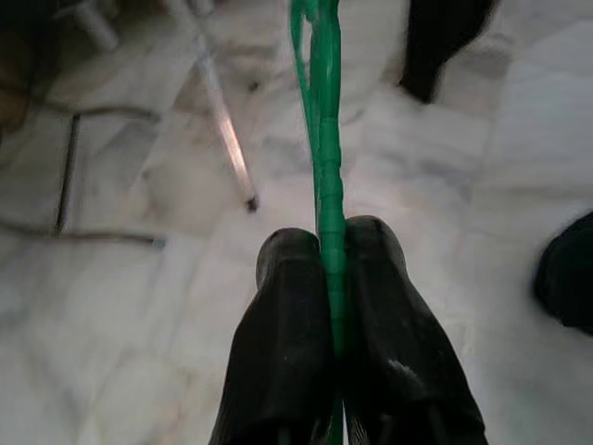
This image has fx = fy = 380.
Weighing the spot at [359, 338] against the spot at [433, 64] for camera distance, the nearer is the spot at [359, 338].
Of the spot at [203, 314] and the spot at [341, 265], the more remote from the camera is the spot at [203, 314].
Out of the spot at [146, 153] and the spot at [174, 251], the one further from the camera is the spot at [146, 153].
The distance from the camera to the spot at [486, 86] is 37.6 inches.
